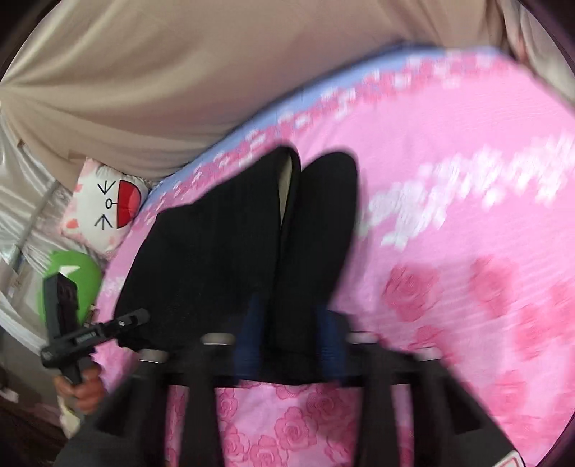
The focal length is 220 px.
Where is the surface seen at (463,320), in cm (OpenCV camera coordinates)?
(10.2, 4.7, 9.4)

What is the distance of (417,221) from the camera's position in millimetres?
146

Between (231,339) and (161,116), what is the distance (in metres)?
0.572

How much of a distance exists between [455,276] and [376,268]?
0.188 feet

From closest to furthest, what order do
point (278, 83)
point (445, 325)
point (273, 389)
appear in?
point (445, 325)
point (273, 389)
point (278, 83)

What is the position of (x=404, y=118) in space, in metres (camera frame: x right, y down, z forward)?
(0.144, -0.153, 0.218)

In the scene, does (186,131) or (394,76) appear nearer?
(394,76)

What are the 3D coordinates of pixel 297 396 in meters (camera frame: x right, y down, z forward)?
(0.006, 0.103, 0.122)

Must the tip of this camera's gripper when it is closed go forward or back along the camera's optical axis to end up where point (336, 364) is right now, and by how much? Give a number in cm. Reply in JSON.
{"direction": "back", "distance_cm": 6.0}

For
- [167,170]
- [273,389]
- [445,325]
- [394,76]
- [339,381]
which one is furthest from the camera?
[167,170]

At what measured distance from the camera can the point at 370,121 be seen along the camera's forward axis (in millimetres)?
250

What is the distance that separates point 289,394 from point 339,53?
1.732 ft

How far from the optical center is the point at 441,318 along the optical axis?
104 mm

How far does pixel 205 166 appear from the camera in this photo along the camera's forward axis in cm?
52.1

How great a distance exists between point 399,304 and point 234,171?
35.4cm

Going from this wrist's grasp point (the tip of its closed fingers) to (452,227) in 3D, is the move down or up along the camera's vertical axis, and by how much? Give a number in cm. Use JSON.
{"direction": "up", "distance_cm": 4.6}

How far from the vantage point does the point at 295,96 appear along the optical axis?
432mm

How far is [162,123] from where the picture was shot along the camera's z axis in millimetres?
453

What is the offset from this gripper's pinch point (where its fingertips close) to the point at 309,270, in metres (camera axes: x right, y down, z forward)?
(0.013, -0.017, 0.018)

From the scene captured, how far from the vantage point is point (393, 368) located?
0.204 ft

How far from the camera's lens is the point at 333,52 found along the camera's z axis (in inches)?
12.42

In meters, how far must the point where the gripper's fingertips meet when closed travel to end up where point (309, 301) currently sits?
0.014

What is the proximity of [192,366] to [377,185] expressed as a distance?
0.192m

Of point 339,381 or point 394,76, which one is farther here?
point 394,76

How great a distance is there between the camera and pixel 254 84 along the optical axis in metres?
0.376

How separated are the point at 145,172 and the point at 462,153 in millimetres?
888
